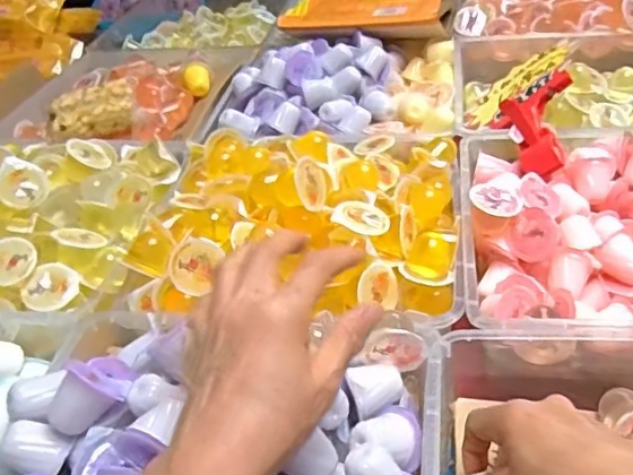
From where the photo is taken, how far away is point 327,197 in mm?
590

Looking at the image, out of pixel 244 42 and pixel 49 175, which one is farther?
pixel 244 42

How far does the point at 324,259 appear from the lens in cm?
34.9

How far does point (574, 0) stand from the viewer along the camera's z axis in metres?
0.968

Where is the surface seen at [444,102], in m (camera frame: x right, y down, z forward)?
(0.165, -0.173, 0.805)

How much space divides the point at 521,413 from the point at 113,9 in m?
1.931

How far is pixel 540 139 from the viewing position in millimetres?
616

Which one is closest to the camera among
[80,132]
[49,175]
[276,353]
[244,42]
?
[276,353]

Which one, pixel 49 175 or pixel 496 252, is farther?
pixel 49 175

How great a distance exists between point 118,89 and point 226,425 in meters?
0.634

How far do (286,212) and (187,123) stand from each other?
36.9 centimetres

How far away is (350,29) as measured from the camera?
0.939 meters

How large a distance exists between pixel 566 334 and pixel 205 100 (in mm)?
619

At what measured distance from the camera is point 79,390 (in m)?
0.432

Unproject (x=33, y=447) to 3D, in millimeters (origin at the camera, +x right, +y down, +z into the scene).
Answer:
(-185, 138, 438)

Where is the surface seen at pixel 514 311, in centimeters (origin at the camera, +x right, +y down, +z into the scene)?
(16.4, 6.1, 51.5)

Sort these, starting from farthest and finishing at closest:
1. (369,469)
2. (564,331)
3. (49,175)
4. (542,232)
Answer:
(49,175) > (542,232) > (564,331) > (369,469)

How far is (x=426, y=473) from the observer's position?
1.291ft

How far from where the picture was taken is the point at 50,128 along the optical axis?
80.9 cm

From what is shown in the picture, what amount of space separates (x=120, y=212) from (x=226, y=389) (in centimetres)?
41.1

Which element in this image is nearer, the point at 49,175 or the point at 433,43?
the point at 49,175

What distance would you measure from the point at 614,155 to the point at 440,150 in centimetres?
17.8

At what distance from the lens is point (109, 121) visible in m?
0.813
